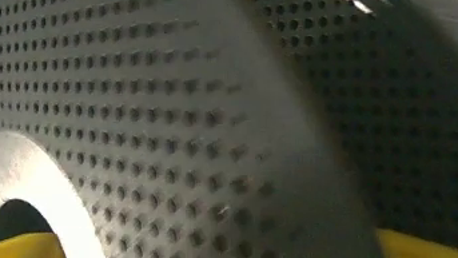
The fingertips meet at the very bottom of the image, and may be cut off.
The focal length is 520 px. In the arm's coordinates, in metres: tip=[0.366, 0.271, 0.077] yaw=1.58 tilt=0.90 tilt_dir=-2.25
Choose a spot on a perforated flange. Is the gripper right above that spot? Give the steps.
Perforated flange: pixel (441, 158)
Spot straight below the gripper: (203, 255)
Error right in the image: about 0.023 m
Error up in the image: about 0.014 m
Image right, in the arm's axes = (cos(yaw), sin(yaw)) = (cos(1.58), sin(1.58)) = (-0.009, 1.000)
Image up, in the arm's axes = (-sin(yaw), cos(yaw)) = (-1.000, -0.009)
Move = error right * image right + error up * image up = 0.023 * (-0.009, 1.000) + 0.014 * (-1.000, -0.009) = (-0.014, 0.023) m
New position = tip + move = (0.366, 0.271) + (-0.014, 0.023) = (0.352, 0.294) m
Length of the move = sqrt((-0.014)^2 + 0.023^2) = 0.027 m
Lined up (within 0.02 m)? 0.027 >= 0.02, so no
